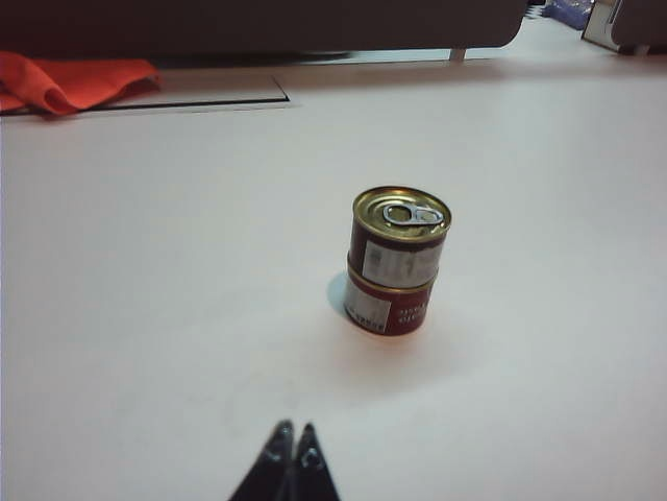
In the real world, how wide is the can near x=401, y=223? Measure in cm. approx. 4.8 centimeters
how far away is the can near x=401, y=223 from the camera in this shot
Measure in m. approx. 0.249 meters
